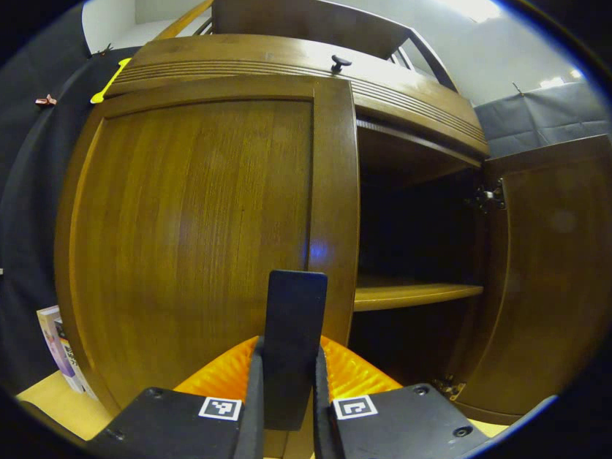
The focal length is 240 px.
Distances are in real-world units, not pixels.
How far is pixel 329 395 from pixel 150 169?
0.21 meters

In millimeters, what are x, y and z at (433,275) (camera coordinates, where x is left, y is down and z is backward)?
(-245, 99, -394)

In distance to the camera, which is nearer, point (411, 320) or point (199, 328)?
point (199, 328)

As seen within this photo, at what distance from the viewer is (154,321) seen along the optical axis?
0.14m

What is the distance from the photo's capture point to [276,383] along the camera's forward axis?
0.11 m

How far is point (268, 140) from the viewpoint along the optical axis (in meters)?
0.17

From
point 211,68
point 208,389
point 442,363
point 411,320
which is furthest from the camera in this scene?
point 411,320

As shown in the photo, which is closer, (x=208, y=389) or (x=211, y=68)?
(x=208, y=389)

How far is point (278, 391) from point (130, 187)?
206 mm

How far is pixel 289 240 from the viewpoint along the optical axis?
16.1 centimetres

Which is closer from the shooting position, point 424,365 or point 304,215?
point 304,215

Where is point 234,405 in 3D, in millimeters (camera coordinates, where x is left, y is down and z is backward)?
(24, 73, -59)

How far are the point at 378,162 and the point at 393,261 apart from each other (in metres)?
0.28

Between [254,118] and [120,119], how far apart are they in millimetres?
149

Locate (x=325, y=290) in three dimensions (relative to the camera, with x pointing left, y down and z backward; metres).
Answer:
(-0.011, 0.037, -0.122)

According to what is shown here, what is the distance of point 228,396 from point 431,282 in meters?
0.38

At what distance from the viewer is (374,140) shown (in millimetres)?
276

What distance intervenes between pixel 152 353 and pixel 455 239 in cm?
45.7

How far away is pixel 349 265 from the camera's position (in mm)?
162

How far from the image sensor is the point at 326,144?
6.69 inches

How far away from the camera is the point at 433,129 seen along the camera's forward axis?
0.25 m

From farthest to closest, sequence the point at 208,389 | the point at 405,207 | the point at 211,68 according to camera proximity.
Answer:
the point at 405,207
the point at 211,68
the point at 208,389

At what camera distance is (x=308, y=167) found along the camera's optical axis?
16.8 centimetres
